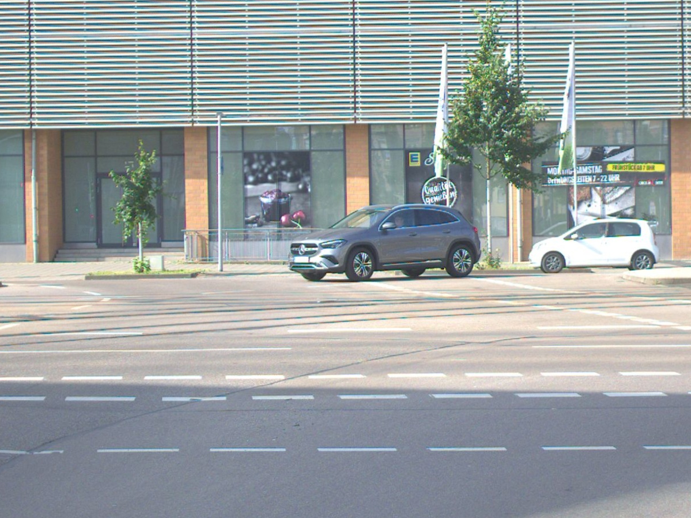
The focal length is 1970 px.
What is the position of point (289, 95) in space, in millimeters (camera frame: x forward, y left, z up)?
(65047, 1853, 5338)

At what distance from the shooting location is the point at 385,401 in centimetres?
1499

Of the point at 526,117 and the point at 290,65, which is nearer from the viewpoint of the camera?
the point at 526,117

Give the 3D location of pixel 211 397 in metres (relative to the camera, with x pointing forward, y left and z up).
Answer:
(15.47, 1.05, -1.07)

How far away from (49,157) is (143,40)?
5049 millimetres

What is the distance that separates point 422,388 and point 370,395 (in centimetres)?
68

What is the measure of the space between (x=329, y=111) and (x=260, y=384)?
160 feet

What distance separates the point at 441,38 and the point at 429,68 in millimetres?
1065

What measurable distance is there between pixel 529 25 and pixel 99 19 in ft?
46.6

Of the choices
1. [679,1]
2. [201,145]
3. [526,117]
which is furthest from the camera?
[201,145]

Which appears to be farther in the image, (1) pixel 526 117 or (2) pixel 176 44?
(2) pixel 176 44

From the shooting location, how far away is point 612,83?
64120 millimetres

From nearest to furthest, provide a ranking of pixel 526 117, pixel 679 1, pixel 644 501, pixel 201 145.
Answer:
pixel 644 501 < pixel 526 117 < pixel 679 1 < pixel 201 145

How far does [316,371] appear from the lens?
17594 millimetres

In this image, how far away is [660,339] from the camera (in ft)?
69.6

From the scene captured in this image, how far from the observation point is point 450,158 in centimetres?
6527

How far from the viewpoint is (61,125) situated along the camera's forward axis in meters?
66.3

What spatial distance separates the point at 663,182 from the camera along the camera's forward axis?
64738 millimetres

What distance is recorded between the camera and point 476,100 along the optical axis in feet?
184

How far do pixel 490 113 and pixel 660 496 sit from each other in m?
46.0

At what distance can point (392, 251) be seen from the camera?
41181 millimetres

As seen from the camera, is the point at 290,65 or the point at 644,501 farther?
the point at 290,65

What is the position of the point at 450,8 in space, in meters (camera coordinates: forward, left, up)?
(64.50, -3.45, 8.13)
